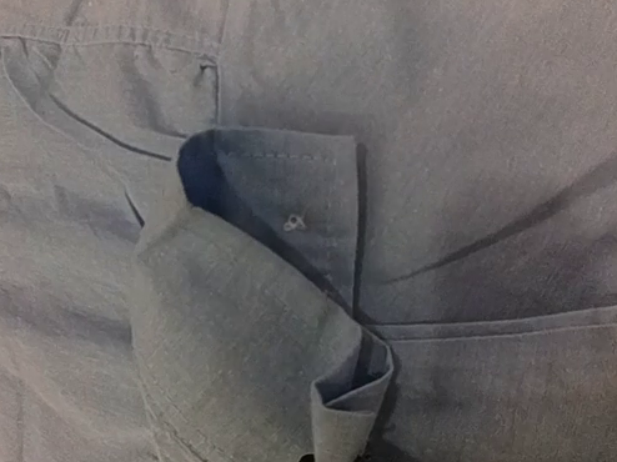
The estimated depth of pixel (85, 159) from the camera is 13.3 cm.
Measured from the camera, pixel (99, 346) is 12.9 cm away.
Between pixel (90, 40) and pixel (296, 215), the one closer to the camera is pixel (296, 215).
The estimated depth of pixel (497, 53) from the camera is 10.4 cm.
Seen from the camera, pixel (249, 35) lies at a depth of 12.0 cm.
